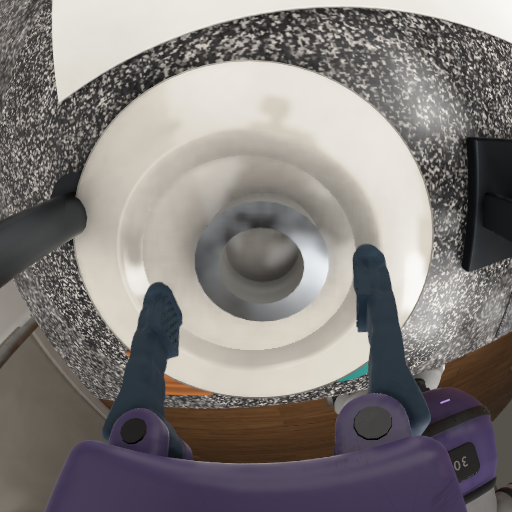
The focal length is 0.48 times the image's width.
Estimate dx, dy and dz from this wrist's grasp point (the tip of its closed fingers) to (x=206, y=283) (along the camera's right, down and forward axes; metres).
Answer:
(-0.032, 0.000, 0.007)

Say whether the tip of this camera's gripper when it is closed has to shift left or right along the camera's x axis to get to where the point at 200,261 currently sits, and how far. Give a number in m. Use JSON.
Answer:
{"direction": "left", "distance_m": 0.034}

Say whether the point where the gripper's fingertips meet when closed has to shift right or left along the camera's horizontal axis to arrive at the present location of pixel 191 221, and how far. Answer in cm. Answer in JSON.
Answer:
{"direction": "left", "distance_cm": 4.4}

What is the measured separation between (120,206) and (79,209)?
0.101 feet

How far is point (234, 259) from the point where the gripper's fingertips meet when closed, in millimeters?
36

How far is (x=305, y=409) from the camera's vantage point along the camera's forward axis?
5.652 ft

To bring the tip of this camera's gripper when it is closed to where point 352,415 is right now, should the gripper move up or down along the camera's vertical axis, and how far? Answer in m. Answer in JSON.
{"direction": "down", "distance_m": 0.021}

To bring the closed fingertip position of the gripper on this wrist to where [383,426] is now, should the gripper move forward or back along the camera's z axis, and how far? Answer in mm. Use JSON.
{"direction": "back", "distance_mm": 94}

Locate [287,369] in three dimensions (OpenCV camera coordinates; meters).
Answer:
(0.027, 0.096, 0.192)

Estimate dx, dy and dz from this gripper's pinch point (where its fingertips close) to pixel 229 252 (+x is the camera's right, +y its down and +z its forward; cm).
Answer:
(-2.0, -1.9, 2.7)

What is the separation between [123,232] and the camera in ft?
0.487

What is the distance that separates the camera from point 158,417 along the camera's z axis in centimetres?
5.8

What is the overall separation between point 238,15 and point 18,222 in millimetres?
171

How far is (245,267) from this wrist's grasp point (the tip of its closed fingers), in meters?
0.034

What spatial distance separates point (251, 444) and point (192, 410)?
88.3 centimetres

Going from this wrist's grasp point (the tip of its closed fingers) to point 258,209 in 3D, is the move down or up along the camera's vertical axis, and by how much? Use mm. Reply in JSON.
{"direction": "up", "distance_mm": 40}

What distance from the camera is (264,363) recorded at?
0.194 meters

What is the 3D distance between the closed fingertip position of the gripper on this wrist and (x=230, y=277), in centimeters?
2.7

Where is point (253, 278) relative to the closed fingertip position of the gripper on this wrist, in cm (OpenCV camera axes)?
(-0.5, -0.1, 3.4)

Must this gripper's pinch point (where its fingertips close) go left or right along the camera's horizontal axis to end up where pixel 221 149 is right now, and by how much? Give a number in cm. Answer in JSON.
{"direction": "left", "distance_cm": 2.2}
